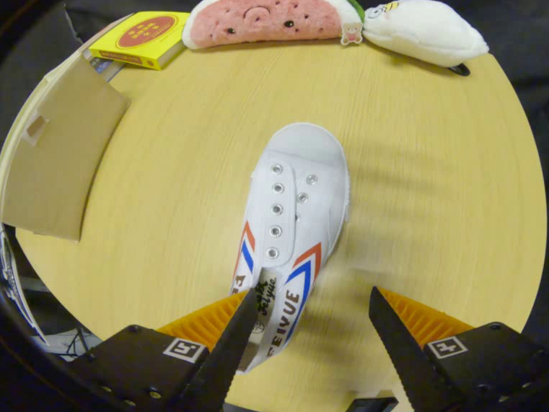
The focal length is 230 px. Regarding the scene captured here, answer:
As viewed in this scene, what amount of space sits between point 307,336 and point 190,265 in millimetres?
138

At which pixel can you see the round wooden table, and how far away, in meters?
(426,167), 0.210 meters

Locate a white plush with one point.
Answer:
[426,29]

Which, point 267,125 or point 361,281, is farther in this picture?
point 267,125

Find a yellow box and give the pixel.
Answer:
[142,37]

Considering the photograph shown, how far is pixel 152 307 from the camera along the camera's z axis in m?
0.211

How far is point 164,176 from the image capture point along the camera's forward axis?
251mm

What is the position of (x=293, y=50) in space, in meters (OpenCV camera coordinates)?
(0.016, -0.276, 0.282)

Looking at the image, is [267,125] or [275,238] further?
[267,125]

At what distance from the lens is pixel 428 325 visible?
3.15 inches

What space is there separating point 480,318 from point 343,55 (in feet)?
1.489

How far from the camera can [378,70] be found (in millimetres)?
251

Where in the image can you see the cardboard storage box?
(55, 153)

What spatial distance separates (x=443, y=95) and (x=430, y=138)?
0.106m

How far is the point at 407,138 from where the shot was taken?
0.221 m

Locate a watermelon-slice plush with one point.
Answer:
[272,14]

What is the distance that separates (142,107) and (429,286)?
471 millimetres

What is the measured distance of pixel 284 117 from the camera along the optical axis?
0.247m

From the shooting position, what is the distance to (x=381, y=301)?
120 millimetres

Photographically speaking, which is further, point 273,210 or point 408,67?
point 408,67

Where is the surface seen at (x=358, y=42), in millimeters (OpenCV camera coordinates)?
(116, -291, 255)

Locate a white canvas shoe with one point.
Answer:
(295, 210)

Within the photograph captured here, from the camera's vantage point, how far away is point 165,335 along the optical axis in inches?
3.20
